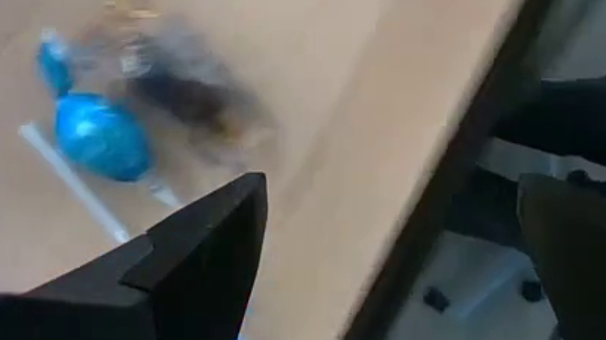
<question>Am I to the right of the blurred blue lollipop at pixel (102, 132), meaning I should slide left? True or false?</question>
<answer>True.</answer>
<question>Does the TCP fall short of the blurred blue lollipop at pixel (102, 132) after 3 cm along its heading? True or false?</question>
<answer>False.</answer>
